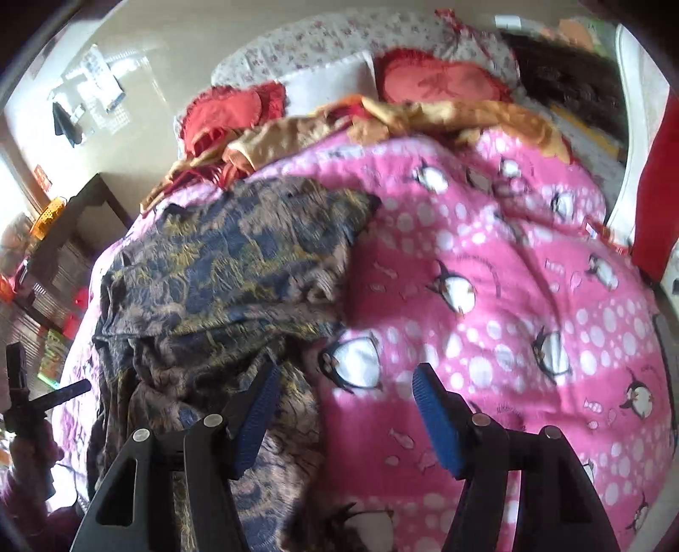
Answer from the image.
Find the difference in distance from the camera, the spot at [172, 221] versus the spot at [562, 325]. 138 millimeters
Tell me how far into the scene the spot at [320, 277] sits, measured from the camera. 209 millimeters
Find the distance between the spot at [451, 502] and the camera. 131 millimeters
distance camera the spot at [355, 389] 188 millimeters
From this vantage point, how far off is the spot at [395, 368]? 193 millimeters
Please verify whether the lens is less than 130 millimeters from the spot at [537, 136]. No
Find the distance between the spot at [395, 368] and the spot at [172, 221]. 355 millimeters
